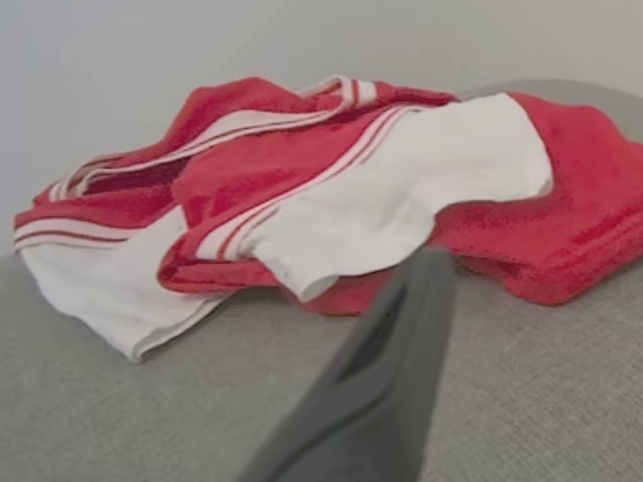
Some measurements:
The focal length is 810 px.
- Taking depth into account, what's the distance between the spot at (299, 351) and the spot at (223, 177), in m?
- It comes to 0.103m.
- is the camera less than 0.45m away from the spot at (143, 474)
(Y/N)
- Y
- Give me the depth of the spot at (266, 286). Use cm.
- I'd estimate 36.1cm.
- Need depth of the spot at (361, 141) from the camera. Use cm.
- 39.4cm.
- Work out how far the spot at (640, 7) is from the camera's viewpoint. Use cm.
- It's roughly 68.9cm from the lens.
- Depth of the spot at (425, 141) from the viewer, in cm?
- Close to 34.6cm.
